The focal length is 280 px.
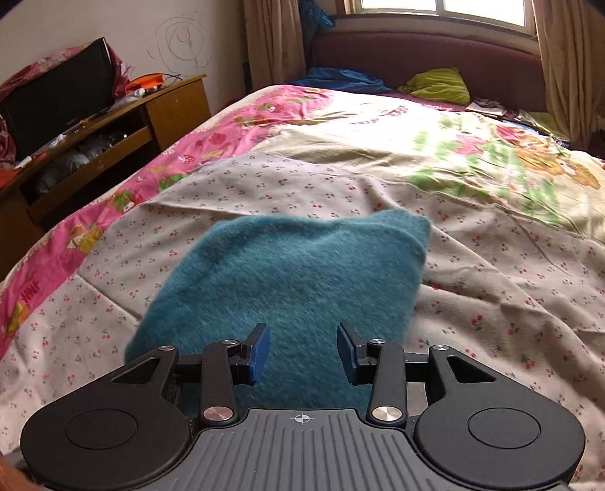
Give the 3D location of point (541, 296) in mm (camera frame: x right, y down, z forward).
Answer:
(292, 58, 260)

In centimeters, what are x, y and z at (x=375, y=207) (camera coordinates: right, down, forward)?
(10.6, -5.6, 41.3)

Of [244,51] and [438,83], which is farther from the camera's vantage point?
[244,51]

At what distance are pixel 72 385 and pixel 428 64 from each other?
2.113 metres

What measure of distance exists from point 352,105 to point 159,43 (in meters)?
1.440

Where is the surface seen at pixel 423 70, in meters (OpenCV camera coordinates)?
(0.772, -1.144, 1.494)

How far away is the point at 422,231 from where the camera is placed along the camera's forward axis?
289 mm

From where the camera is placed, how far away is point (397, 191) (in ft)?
1.435

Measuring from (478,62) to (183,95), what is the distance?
170.9cm

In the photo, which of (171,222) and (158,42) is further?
(158,42)

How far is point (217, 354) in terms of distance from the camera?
85 millimetres

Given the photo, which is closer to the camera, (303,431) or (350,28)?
(303,431)

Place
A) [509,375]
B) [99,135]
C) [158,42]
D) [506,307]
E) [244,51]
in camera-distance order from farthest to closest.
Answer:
[244,51] → [158,42] → [99,135] → [506,307] → [509,375]

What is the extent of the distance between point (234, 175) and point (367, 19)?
1.948 metres

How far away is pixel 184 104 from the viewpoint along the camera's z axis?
117.0 cm

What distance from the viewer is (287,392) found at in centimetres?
17.2

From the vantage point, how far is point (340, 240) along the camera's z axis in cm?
27.3

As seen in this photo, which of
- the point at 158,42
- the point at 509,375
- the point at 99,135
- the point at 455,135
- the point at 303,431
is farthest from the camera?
the point at 158,42

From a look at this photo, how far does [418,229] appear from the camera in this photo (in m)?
0.288

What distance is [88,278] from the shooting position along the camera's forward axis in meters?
0.386

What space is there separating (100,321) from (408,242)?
394 mm

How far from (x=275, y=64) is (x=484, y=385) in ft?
7.403

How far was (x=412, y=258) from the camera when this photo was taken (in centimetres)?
25.6
